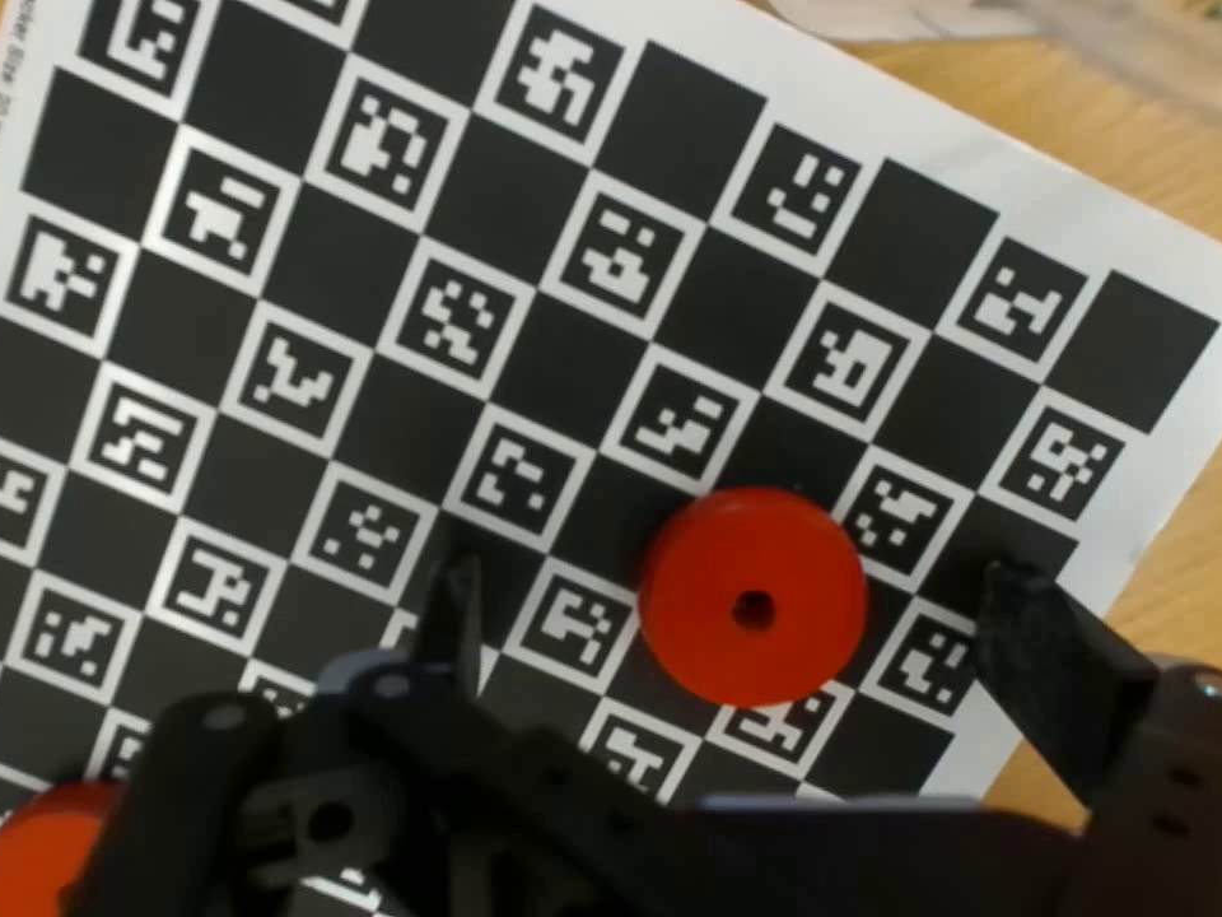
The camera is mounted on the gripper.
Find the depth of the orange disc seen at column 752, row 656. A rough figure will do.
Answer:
Close to 6 in.
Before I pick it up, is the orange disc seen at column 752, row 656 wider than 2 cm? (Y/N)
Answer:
Y.
